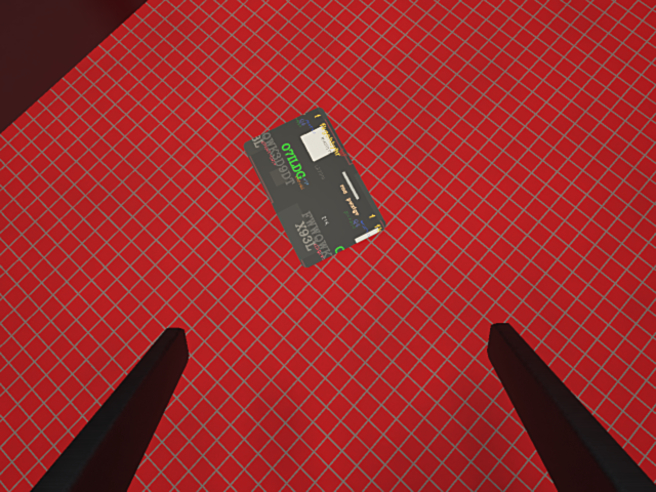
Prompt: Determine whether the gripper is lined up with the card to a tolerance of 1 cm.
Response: No

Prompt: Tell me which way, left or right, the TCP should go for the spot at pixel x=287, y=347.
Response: Left

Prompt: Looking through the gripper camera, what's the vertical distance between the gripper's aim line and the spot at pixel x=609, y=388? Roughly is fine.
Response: 7 cm down

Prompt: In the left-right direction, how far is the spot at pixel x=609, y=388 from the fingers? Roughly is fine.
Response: 14 cm to the right

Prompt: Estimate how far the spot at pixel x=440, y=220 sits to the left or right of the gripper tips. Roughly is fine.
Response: 6 cm to the right

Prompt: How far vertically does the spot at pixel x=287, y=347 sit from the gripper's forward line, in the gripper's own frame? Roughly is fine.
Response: 6 cm down

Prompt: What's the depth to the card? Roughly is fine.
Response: 24 cm

